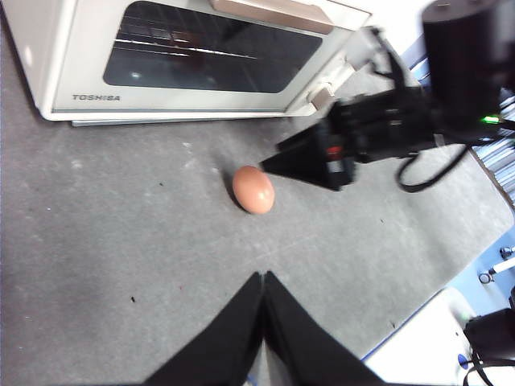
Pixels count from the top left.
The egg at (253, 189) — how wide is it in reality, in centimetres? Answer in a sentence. In reality, the egg at (253, 189) is 4.3 cm wide.
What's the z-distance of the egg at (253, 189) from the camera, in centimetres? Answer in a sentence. From where the picture was taken, the egg at (253, 189) is about 40.4 cm away.
